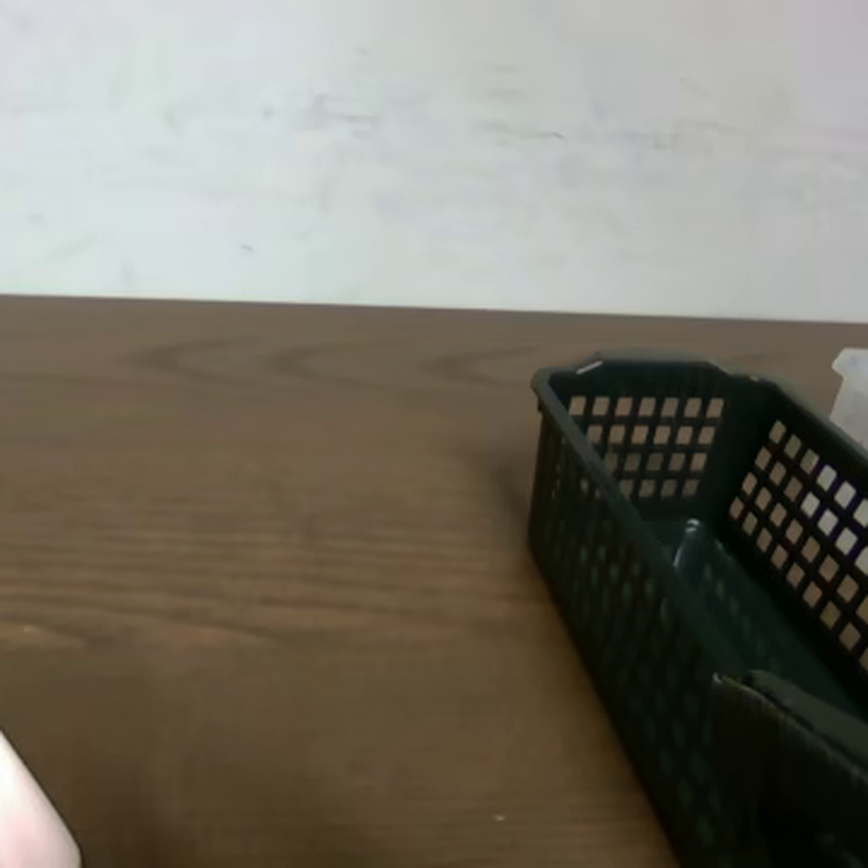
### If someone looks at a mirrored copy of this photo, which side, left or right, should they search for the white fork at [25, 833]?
right

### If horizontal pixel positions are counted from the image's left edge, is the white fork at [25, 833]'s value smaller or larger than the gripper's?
smaller

